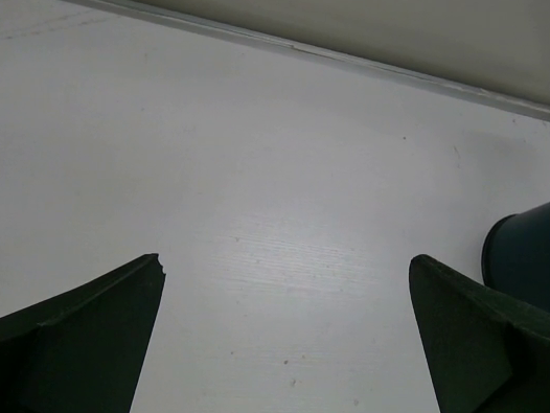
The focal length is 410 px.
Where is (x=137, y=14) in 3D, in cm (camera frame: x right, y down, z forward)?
(-21.3, -29.9, 65.5)

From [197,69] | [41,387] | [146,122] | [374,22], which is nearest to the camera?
[41,387]

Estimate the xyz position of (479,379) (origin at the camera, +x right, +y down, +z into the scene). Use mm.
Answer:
(47, 39, 89)

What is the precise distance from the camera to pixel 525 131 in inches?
30.91

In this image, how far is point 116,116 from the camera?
58.1cm

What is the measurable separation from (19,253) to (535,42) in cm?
86.6

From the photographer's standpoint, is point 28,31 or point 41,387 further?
point 28,31

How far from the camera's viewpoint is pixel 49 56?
0.59 meters

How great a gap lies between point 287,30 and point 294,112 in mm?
170

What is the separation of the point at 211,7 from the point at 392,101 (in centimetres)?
34.4

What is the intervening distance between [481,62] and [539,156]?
0.22 metres

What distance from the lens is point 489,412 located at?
84mm

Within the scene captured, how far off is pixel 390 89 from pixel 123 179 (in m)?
0.48

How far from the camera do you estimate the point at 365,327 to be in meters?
0.56

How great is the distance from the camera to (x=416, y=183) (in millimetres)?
670

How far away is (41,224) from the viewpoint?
508 millimetres

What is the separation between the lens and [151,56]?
24.80 inches

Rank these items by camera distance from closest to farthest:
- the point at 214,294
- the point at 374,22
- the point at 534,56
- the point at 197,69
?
the point at 214,294 → the point at 197,69 → the point at 374,22 → the point at 534,56

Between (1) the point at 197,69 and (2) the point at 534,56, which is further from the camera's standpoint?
(2) the point at 534,56

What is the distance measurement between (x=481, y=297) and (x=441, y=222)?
0.60 meters

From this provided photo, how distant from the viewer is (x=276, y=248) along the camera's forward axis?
1.870 ft

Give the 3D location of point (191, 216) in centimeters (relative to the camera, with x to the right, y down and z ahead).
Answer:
(-11.1, 1.4, 55.7)

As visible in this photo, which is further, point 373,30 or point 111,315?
point 373,30
